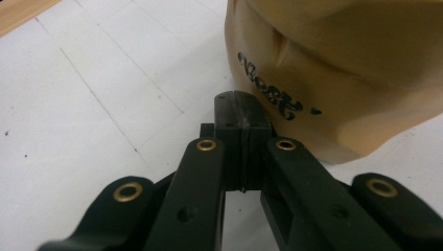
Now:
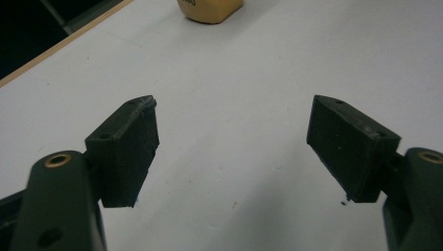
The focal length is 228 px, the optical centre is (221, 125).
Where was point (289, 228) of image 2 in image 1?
out of view
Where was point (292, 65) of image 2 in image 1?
out of view
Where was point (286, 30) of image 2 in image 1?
out of view
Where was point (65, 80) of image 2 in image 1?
out of view
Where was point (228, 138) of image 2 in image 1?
out of view
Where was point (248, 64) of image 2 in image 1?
out of view
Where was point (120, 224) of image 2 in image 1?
out of view
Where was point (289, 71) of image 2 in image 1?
out of view
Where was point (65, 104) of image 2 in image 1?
out of view
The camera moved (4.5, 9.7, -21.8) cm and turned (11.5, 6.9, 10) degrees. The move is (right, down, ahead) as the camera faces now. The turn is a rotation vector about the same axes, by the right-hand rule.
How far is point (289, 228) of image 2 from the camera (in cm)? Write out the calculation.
Same point in image 1: out of view, so can't triangulate
Depth by eye: about 15.1 cm
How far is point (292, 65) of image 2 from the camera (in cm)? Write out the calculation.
Same point in image 1: out of view, so can't triangulate
Depth by eye: about 23.7 cm
